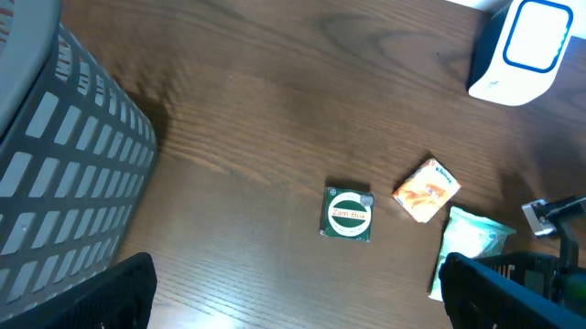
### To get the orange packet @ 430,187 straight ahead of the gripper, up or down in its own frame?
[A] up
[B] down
B

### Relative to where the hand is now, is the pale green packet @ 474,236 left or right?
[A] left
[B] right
B

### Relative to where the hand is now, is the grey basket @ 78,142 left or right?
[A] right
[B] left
B

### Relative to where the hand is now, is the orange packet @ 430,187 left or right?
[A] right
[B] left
A

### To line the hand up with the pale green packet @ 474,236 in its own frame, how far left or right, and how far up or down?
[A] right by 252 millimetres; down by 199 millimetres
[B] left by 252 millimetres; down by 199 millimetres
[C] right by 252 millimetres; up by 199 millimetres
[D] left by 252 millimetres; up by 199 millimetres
A

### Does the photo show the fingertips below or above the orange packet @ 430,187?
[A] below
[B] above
A

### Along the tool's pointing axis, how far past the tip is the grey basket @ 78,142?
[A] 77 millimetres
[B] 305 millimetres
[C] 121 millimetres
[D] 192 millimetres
C

